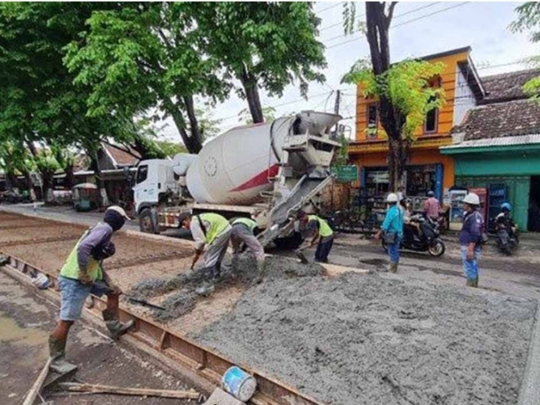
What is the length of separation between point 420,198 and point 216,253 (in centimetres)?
1007

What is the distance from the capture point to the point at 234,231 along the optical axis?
18.0 ft

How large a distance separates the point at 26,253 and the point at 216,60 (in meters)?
6.20

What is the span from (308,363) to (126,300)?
2.71 m

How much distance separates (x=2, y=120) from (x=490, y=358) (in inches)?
566

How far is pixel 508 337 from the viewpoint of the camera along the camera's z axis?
3.52 m

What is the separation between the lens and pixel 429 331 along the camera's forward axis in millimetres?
3585

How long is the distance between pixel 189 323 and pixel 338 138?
6212 millimetres

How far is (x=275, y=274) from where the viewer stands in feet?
18.7

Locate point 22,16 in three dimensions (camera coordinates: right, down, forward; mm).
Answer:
(-6368, -4775, 9171)

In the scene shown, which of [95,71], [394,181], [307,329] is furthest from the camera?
[394,181]

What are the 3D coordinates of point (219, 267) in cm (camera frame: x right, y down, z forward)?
(-78, 102, 561)

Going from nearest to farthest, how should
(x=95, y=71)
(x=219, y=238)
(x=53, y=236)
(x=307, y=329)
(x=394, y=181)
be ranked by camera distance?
(x=307, y=329) → (x=219, y=238) → (x=95, y=71) → (x=53, y=236) → (x=394, y=181)

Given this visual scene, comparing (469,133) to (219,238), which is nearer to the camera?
(219,238)

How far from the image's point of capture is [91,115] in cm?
948

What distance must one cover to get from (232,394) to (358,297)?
2310 mm

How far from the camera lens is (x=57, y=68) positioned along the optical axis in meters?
11.2

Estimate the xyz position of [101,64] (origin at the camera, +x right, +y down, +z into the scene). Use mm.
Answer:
(-3916, -3209, 8319)

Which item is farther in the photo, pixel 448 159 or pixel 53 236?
pixel 448 159

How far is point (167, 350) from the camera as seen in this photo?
11.9 feet

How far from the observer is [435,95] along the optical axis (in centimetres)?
1278

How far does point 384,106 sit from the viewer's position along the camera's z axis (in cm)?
1118

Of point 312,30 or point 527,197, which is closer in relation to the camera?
point 312,30
